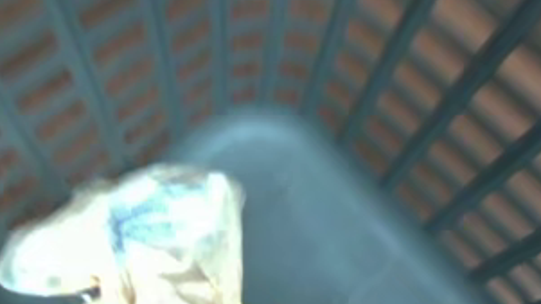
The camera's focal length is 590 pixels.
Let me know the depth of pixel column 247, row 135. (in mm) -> 356 millimetres
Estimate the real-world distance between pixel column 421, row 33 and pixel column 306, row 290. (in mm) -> 152 millimetres
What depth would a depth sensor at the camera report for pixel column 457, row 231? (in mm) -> 307 millimetres
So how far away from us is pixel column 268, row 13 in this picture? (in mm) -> 287 millimetres
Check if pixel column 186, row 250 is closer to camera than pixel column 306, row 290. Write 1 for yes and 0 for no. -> 1
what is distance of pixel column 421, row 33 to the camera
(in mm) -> 251 millimetres
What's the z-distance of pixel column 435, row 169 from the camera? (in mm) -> 294 millimetres
